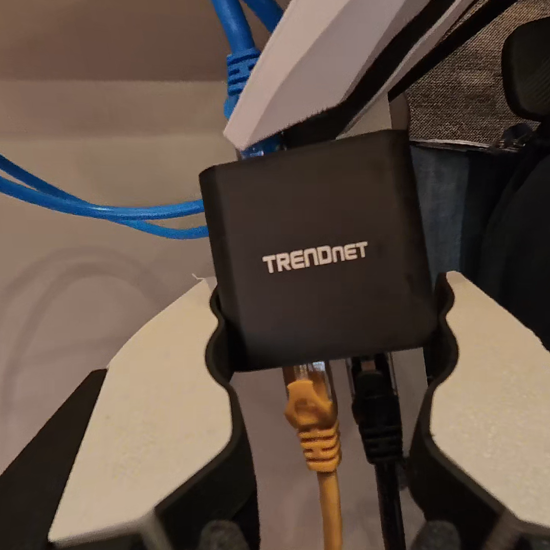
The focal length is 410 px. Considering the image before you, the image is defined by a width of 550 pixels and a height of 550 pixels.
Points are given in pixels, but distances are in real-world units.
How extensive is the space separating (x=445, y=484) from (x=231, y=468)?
0.036 metres

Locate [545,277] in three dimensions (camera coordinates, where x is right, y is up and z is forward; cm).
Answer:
(19.7, -0.2, 27.4)

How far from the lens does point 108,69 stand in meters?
0.303

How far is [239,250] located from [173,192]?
21.7 cm

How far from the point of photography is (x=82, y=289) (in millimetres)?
289

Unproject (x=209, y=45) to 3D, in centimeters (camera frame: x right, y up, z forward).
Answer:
(-4.2, 15.9, 31.6)

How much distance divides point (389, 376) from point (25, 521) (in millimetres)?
77

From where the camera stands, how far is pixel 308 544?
0.303 m

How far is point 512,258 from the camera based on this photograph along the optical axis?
0.300 meters

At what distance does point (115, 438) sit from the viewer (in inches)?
2.98

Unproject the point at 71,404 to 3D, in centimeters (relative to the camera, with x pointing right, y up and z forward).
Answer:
(-3.8, -2.6, 8.5)

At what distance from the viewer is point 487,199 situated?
1.193 ft

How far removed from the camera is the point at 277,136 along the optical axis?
0.362ft

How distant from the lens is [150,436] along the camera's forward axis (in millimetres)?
75

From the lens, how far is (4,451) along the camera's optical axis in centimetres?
27.3
